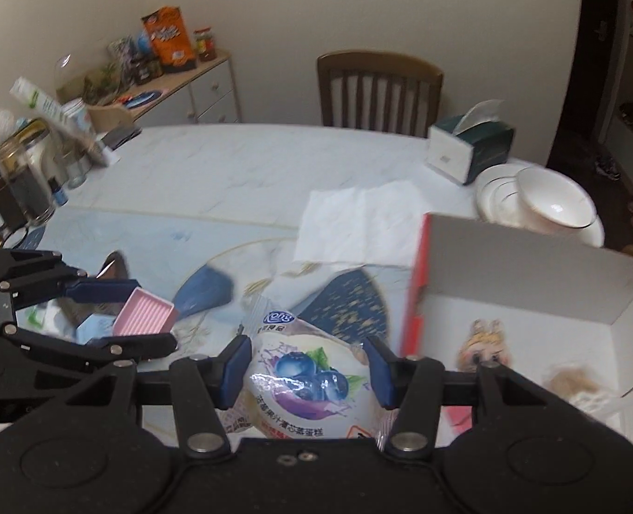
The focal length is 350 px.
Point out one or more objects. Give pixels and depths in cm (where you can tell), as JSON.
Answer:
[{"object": "clear snack packet", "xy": [312, 381]}, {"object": "box", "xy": [525, 298], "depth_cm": 31.0}]

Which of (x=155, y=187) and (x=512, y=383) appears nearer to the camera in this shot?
(x=512, y=383)

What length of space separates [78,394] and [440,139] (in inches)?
20.02

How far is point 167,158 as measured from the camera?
592 mm

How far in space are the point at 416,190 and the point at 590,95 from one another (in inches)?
106.95

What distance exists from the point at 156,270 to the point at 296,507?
0.39 m

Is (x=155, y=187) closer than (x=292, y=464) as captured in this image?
No

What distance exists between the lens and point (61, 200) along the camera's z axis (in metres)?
0.52

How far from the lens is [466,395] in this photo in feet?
0.27

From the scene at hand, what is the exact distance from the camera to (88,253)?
0.42 metres

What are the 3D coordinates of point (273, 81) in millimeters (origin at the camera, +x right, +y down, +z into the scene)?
(-162, -666, 1183)

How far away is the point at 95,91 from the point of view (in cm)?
89.2

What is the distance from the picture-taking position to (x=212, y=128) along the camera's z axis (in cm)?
66.3

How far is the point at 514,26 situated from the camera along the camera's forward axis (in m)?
0.76

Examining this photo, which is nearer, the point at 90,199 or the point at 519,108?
the point at 90,199

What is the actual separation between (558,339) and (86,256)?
605 millimetres

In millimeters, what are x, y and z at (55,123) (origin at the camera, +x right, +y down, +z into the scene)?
(-530, -275, 512)

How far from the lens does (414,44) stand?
0.93 m
